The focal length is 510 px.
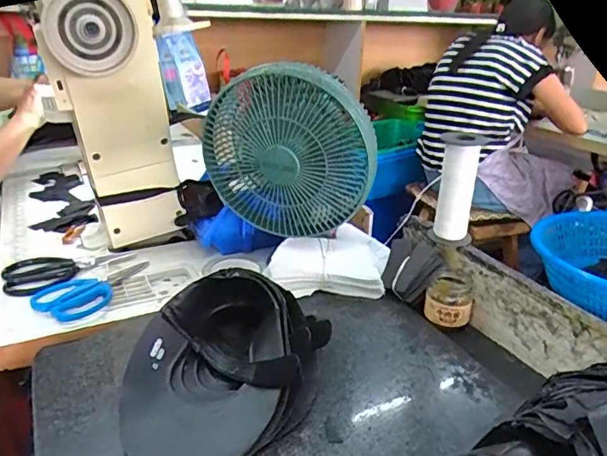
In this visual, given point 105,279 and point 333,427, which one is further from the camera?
point 105,279

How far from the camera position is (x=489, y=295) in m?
0.675

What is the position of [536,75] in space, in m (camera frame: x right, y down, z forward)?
(0.735, -0.481, 1.604)

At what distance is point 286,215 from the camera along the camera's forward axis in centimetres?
73.4

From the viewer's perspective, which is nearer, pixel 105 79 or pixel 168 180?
pixel 105 79

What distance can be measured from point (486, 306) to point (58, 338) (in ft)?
1.847

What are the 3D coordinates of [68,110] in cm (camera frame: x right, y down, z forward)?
(-34.4, -17.2, 74.4)

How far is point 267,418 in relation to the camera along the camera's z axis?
476mm

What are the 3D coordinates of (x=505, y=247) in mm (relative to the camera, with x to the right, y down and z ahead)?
(730, 70, 1843)

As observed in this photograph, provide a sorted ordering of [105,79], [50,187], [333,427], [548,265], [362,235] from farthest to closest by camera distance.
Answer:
[548,265], [50,187], [362,235], [105,79], [333,427]

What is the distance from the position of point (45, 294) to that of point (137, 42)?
0.379 metres

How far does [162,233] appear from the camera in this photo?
2.903 ft

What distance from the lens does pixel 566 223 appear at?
1646 millimetres

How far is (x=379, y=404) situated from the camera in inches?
20.92

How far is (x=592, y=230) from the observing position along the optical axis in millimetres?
1635

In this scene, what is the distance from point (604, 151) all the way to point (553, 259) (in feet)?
2.561

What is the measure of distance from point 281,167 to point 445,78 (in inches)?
52.10

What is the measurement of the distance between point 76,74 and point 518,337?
0.704 metres

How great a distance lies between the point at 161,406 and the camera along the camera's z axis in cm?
48.7

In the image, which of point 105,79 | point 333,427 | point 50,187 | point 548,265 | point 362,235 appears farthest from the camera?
point 548,265

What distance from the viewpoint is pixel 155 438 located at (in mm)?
449

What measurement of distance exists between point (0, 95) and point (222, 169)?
83.3 cm

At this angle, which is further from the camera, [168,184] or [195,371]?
[168,184]
